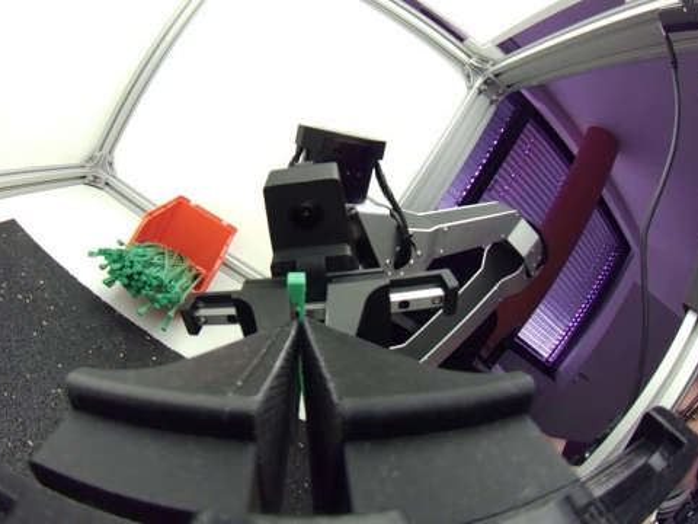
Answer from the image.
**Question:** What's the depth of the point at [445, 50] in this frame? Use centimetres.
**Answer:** 66.6

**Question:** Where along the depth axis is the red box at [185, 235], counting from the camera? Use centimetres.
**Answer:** 60.7

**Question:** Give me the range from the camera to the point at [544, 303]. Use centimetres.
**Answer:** 285.8

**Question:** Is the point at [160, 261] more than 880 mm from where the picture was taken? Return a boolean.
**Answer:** false

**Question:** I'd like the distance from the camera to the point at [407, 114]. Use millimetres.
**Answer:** 716

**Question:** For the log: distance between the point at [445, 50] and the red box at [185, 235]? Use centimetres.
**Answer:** 74.5

